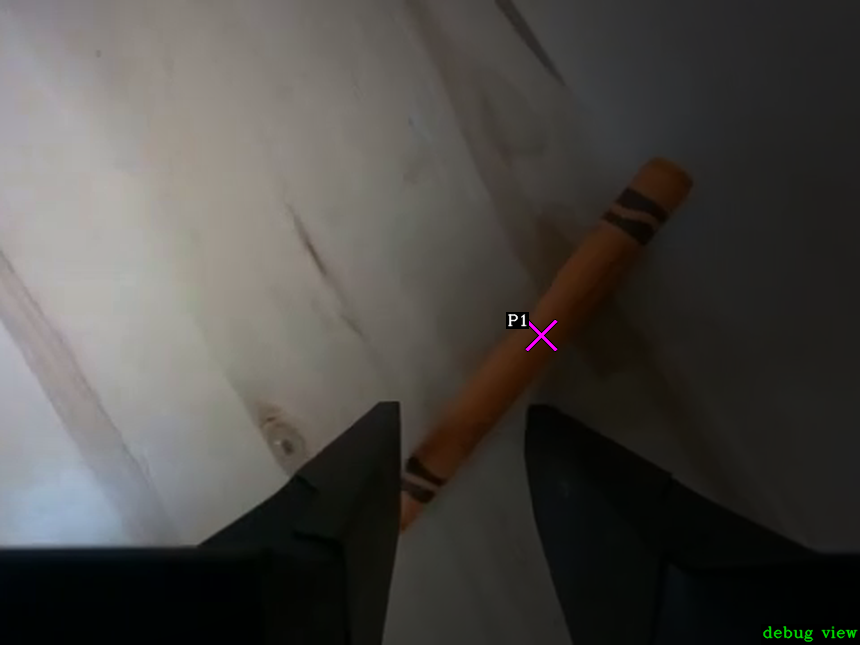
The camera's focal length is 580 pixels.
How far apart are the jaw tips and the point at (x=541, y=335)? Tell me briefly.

0.02 m from the fingertips.

